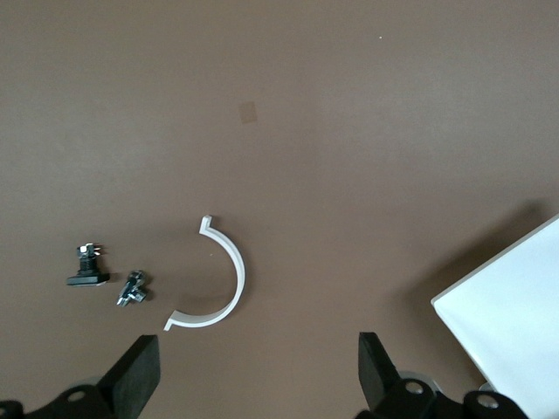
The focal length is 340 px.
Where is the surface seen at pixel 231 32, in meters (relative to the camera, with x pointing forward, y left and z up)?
(0.481, 0.073, 0.258)

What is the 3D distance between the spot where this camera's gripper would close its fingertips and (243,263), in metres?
0.364

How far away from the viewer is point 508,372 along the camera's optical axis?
455 mm

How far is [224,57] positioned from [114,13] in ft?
0.560

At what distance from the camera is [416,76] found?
0.479m

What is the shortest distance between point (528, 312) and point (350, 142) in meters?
0.332

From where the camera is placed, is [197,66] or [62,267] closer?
[197,66]

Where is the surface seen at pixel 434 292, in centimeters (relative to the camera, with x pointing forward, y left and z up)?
(52.4, -23.7, -12.4)

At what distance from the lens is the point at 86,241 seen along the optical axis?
0.535 metres

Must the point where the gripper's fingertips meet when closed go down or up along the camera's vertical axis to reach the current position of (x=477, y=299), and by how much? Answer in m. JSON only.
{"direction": "down", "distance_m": 0.052}

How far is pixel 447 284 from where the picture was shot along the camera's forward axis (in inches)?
20.51

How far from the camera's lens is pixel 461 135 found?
488 mm

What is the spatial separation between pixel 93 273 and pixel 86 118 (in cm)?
23.9

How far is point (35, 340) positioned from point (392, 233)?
2.011ft

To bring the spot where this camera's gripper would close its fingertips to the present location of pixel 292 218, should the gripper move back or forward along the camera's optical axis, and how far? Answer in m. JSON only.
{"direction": "forward", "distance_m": 0.352}

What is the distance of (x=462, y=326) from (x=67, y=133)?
63.1 centimetres

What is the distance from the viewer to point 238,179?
51.1cm

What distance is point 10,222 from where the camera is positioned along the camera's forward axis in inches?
21.10

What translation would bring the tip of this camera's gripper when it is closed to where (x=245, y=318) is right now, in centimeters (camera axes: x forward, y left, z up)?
(37.8, 4.8, -10.6)

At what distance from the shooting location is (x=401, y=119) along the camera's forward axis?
1.602 ft

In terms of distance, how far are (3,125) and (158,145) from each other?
0.794 ft

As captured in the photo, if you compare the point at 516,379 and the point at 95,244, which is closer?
the point at 516,379

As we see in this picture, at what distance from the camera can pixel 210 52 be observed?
48.6cm

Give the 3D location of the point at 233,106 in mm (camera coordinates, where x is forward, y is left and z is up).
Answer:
(496, 71, 157)

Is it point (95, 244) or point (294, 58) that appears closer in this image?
point (294, 58)
